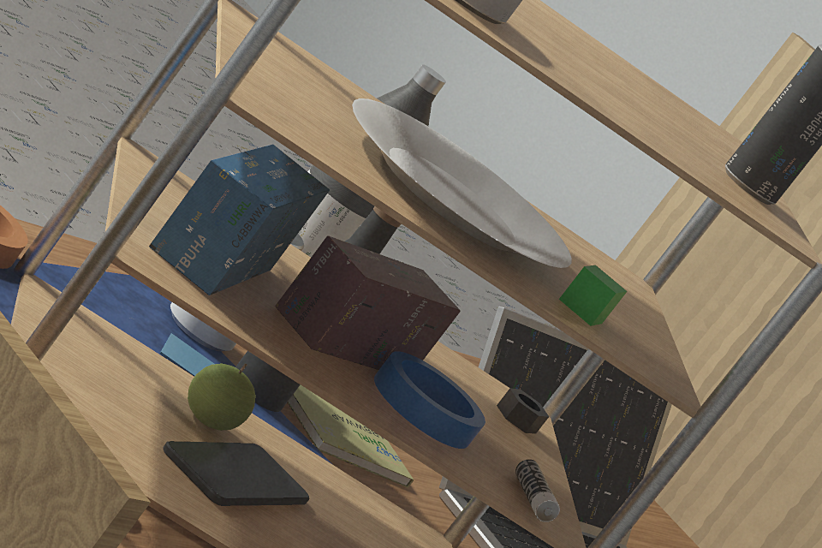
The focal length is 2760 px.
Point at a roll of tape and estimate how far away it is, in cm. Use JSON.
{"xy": [429, 400], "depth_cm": 228.9}
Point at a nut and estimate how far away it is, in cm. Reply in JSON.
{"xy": [522, 411], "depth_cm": 247.3}
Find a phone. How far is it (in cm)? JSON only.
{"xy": [235, 473], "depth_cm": 238.3}
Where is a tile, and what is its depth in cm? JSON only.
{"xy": [184, 355], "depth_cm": 259.1}
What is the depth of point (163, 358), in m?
2.536
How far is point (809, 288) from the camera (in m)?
2.202
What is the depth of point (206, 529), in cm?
226.0
